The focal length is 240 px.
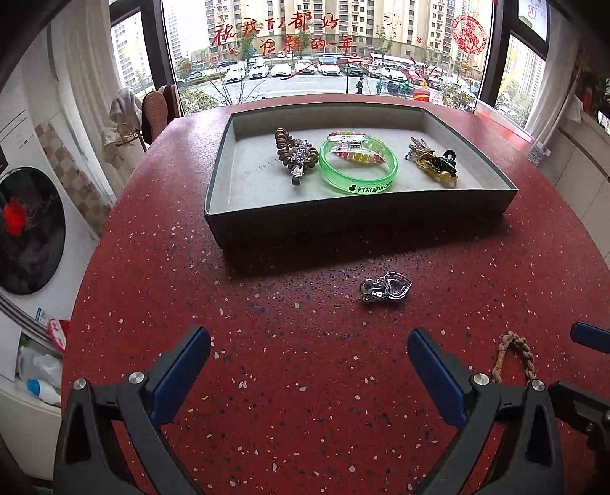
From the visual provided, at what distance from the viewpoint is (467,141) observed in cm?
21.8

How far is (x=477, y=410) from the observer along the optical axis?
1.90 inches

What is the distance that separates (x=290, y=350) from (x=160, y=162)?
0.996 feet

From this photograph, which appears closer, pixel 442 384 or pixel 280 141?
pixel 442 384

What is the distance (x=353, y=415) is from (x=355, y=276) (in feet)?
0.282

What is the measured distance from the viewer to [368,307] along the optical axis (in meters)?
0.138

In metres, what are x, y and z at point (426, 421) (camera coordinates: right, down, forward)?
(0.065, 0.089, 0.095)

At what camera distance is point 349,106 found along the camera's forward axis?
0.272 m

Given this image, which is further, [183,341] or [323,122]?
[323,122]

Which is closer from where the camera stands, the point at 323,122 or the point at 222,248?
the point at 222,248

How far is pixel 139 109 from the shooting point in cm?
60.1

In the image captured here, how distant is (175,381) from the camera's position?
0.072 m

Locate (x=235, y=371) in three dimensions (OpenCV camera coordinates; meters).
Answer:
(-0.041, 0.062, 0.117)

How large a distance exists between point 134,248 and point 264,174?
142mm

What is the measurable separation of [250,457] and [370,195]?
170mm

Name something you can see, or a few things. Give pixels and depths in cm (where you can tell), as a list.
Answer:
- silver heart clip (387,288): 13.9 cm
- grey tray (358,223): 16.5 cm
- green bangle (358,168)
- beaded bracelet (353,147)
- round red speckled table (305,381): 11.4 cm
- braided tan bracelet (513,354)

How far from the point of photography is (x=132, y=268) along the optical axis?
15.8 centimetres

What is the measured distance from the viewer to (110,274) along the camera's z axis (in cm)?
15.5
